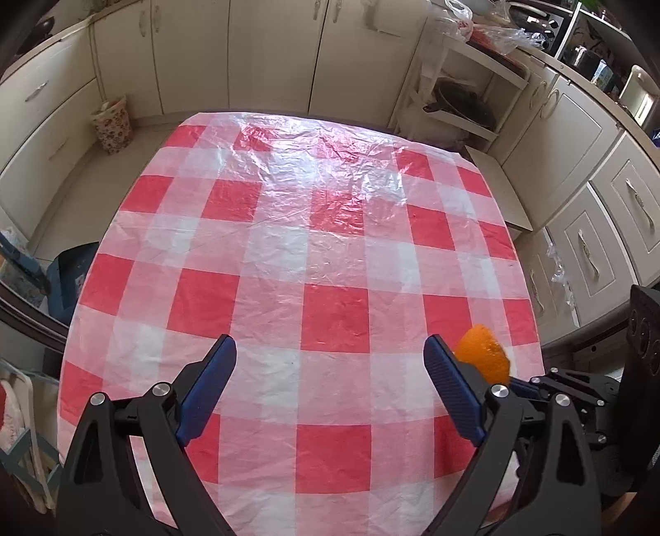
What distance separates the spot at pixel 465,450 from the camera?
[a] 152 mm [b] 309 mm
a
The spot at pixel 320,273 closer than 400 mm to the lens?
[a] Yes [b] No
a
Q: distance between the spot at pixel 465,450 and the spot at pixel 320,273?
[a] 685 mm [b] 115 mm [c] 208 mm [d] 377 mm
c
